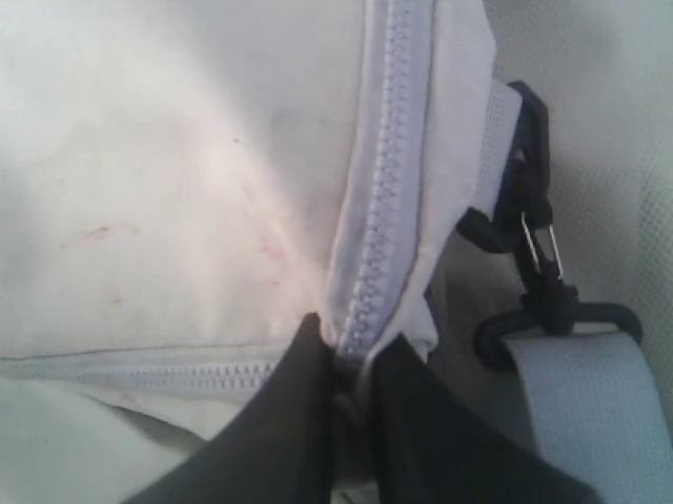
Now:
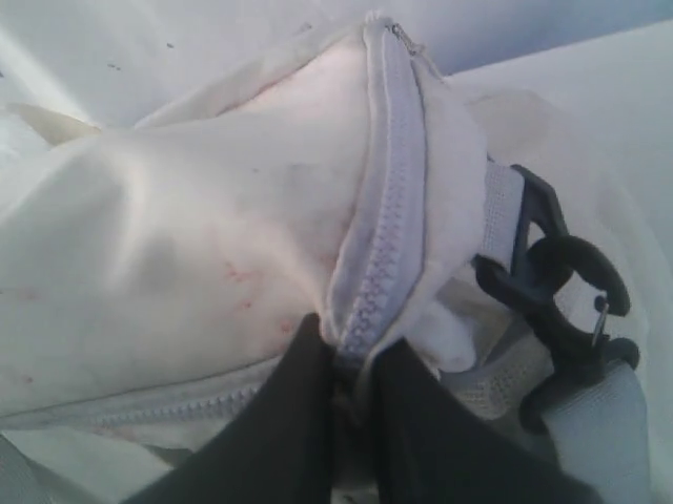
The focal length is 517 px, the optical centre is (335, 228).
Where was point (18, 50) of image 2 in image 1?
out of view
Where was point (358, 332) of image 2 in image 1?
moved
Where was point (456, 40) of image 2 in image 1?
out of view
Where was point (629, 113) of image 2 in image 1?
out of view
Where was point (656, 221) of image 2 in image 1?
out of view
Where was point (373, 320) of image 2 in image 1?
moved
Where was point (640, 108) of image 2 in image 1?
out of view
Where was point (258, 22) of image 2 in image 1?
out of view
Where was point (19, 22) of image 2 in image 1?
out of view
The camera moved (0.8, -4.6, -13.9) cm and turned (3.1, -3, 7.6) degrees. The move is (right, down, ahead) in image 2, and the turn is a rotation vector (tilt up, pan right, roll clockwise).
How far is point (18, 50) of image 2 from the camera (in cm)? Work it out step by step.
Same point in image 1: out of view, so can't triangulate
Estimated depth ≈ 50.0 cm
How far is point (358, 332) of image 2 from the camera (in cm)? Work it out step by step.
Same point in image 1: it moved, so can't triangulate
Estimated depth ≈ 8.6 cm
